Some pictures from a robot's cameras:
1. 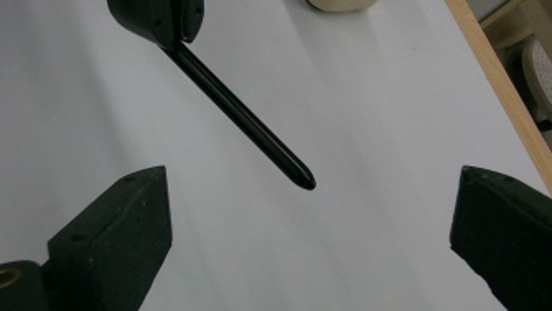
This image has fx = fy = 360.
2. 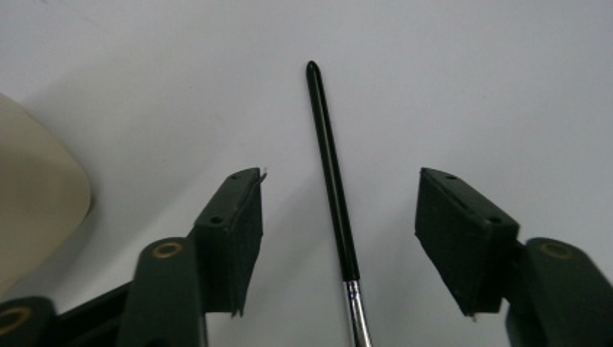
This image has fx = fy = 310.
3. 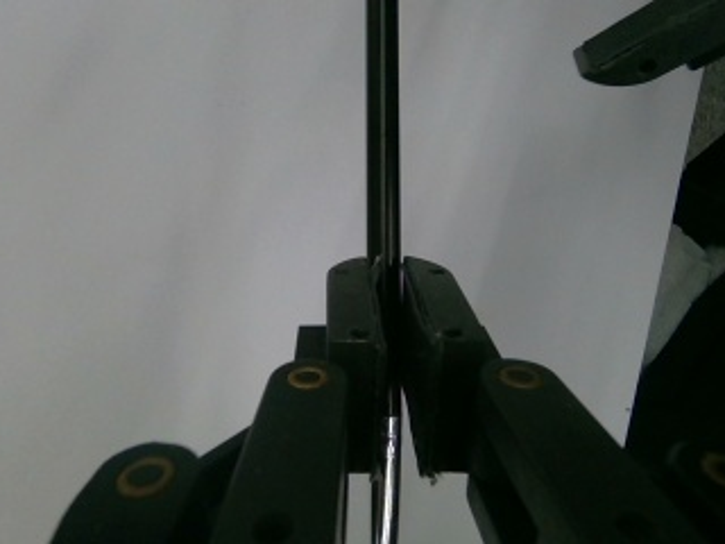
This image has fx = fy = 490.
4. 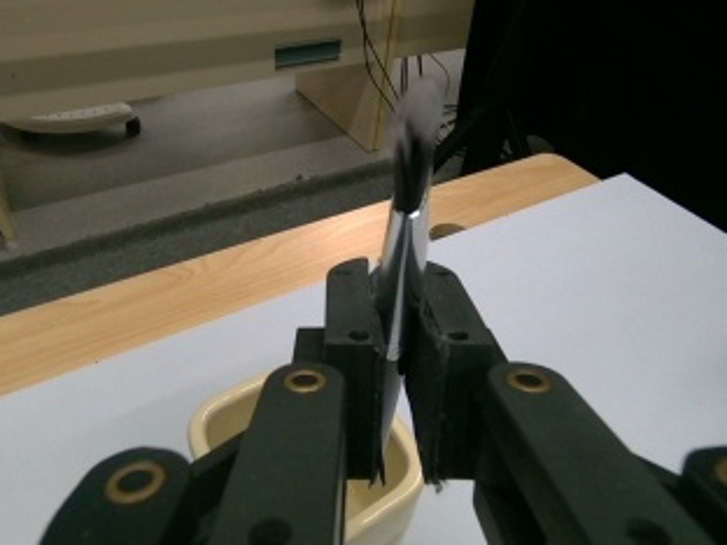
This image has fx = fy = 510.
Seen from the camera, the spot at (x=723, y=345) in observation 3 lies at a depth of 12.7 inches.
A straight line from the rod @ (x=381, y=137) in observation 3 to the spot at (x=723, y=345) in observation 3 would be 13.0 inches long.
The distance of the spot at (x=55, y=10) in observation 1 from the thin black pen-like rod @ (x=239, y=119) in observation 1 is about 6.4 inches.
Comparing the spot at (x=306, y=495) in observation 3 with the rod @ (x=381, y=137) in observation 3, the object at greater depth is the rod @ (x=381, y=137) in observation 3.
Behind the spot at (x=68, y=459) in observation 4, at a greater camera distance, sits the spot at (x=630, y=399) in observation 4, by 3.2 inches.
